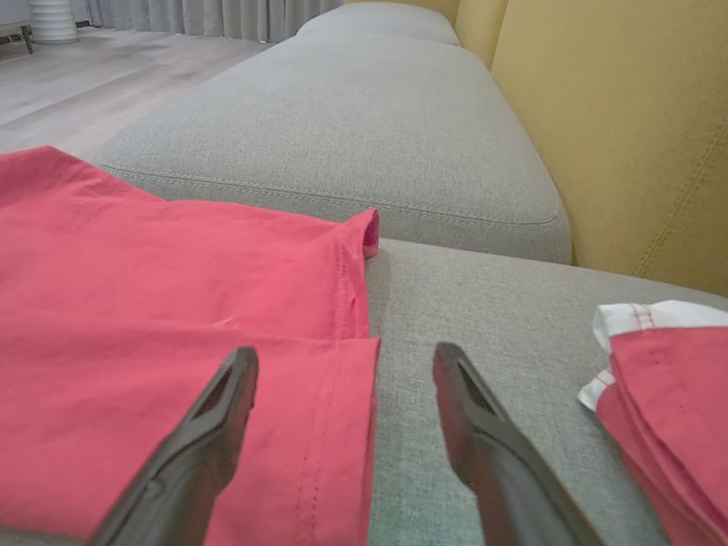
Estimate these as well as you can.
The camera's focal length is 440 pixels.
Query: Please compare the yellow backrest at (701, 103) and the surface at (339, 3) and say which is nearer to the camera.
Result: The yellow backrest at (701, 103).
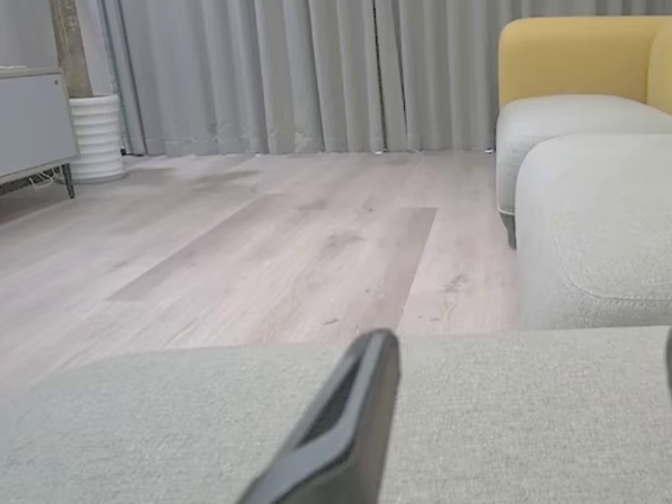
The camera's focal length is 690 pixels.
Query: Please compare the surface at (330, 218) and the surface at (125, 197) and say which is nearer to the camera.
Result: The surface at (330, 218).
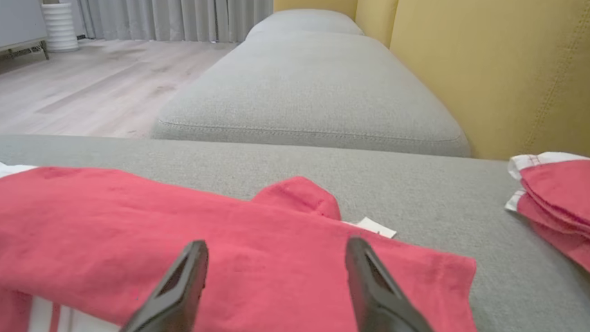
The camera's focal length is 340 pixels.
Query: Please compare the surface at (194, 195) and the red cloth at (140, 236) and say which is nearer to the camera.
Result: The red cloth at (140, 236).
